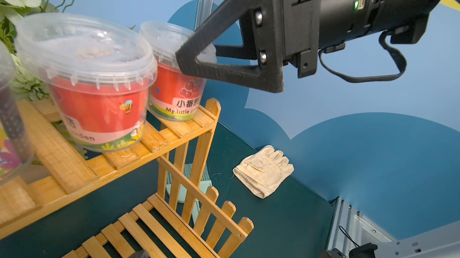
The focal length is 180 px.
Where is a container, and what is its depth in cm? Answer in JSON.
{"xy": [94, 63], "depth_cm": 10.2}
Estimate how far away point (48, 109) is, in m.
0.145
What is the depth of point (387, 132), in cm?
48.6
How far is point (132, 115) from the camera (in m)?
0.129
